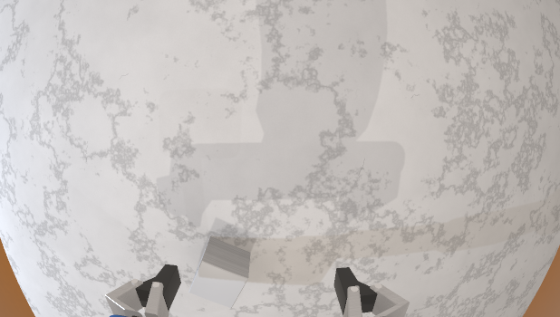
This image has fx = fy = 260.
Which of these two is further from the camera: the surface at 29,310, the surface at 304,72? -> the surface at 29,310
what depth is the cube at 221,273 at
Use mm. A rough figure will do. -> 170 mm
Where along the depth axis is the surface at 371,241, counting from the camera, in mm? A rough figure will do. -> 211 mm
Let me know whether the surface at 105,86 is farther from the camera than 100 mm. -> yes
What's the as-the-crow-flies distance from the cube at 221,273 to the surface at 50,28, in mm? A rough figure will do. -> 257 mm
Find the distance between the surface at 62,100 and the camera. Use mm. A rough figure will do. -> 168 mm
